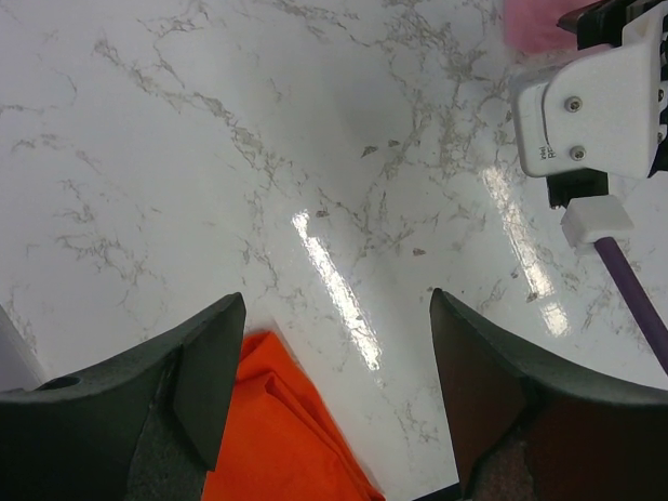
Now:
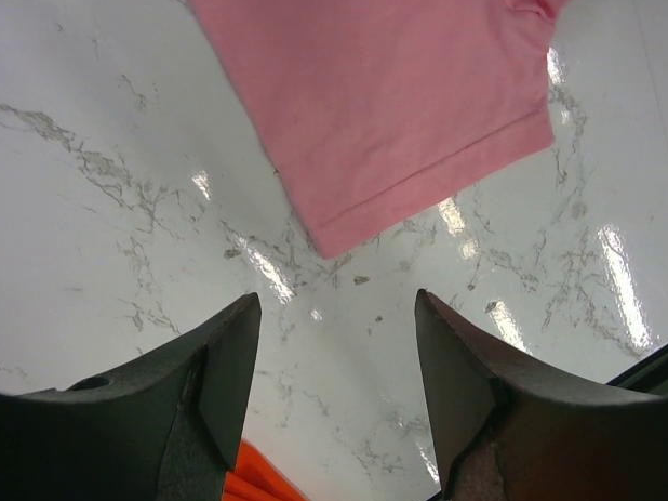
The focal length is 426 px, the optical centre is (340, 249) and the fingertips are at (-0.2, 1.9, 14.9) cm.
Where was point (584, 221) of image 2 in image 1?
[626, 232]
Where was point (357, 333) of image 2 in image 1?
[410, 299]
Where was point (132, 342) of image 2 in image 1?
[239, 271]
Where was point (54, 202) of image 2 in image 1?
[211, 159]
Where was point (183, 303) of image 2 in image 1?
[280, 247]
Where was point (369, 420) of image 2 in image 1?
[412, 383]
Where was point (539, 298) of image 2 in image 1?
[580, 298]
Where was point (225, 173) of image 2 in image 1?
[326, 153]
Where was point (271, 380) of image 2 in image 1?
[336, 326]
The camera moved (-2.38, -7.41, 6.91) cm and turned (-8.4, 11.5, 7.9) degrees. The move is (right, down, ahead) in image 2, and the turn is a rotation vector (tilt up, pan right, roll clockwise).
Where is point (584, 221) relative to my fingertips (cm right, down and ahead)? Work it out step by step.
In image 1: (626, 232)
Lens distortion: small
With the camera's turn undone = (626, 232) rotated by (8.4, -11.5, -7.9) degrees = (512, 143)
Parallax in y = 143 - 221 = -78 px
Pixels from centre = 143 - 249 = -106 px
Depth = (focal length · move down - pixels from centre · move ahead) / parallax = (426 · (-7.41) - (-106) · 6.91) / (-78) = (-3156.66 - (-732.46)) / (-78) = -2424.2 / (-78) = 31.1 cm
Right of the camera ≈ 18.0 cm
Down from the camera ≈ -2.1 cm
Offset = (right, down, depth) - fingertips = (18.0, -2.1, 31.1) - (-0.2, 1.9, 14.9) = (18.2, -4.0, 16.2) cm
Between the fingers? no
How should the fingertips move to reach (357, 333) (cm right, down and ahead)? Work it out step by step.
In image 1: (410, 299)
Lens distortion: small
With the camera's turn undone = (410, 299) rotated by (8.4, -11.5, -7.9) degrees = (326, 232)
Parallax in y = 232 - 333 = -101 px
Pixels from centre = 232 - 249 = -17 px
Depth = (focal length · move down - pixels from centre · move ahead) / parallax = (426 · (-7.41) - (-17) · 6.91) / (-101) = (-3156.66 - (-117.47)) / (-101) = -3039.19 / (-101) = 30.1 cm
Right of the camera = (x - centre x) · depth / focal length = (357 - 340) · 30.1 / 426 = 1.2 cm
Down from the camera = (y - centre y) · depth / focal length = (333 - 249) · 30.1 / 426 = 5.9 cm
Offset = (right, down, depth) - fingertips = (1.2, 5.9, 30.1) - (-0.2, 1.9, 14.9) = (1.4, 4.0, 15.2) cm
Between the fingers? no
